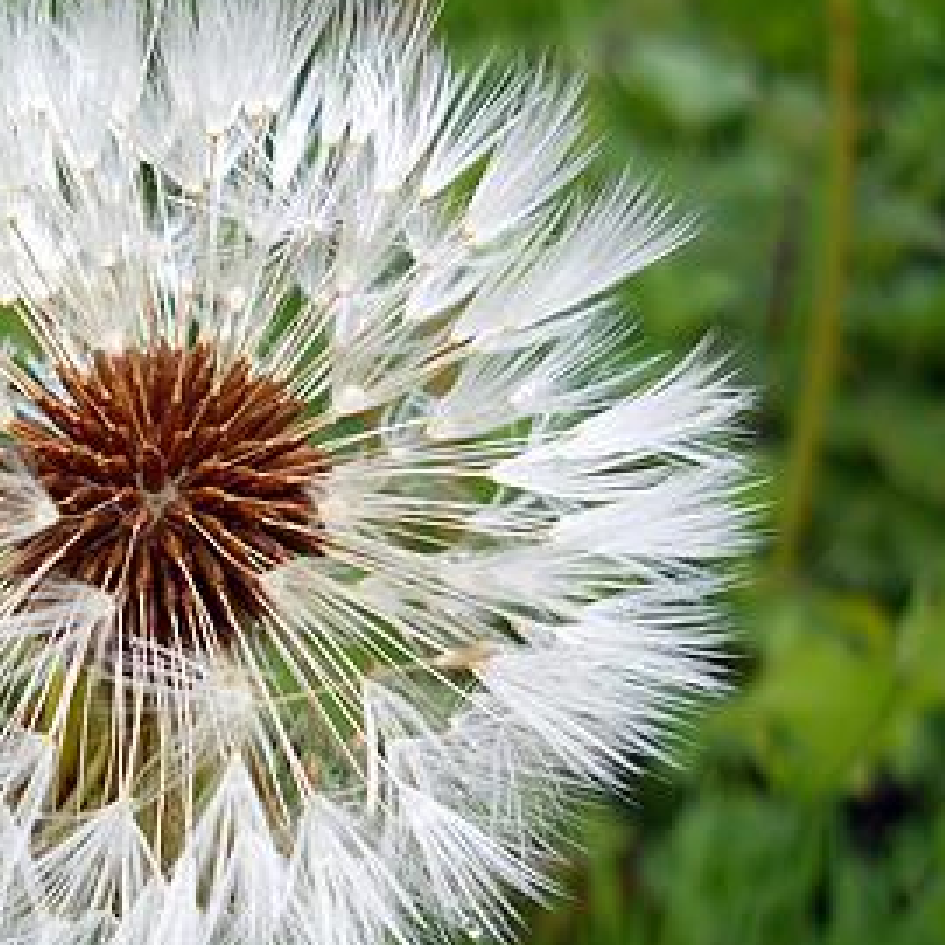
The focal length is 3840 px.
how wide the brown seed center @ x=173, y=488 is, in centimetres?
1.3 cm.
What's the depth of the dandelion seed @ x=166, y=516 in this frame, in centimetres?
16.0 cm.
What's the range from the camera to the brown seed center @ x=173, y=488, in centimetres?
16.0 cm.
